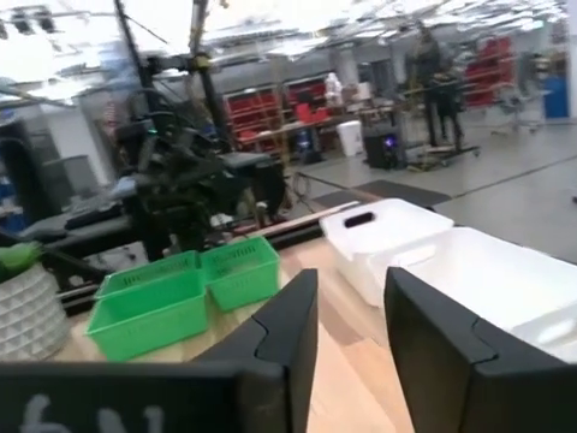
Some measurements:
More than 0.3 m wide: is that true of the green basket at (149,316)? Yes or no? no
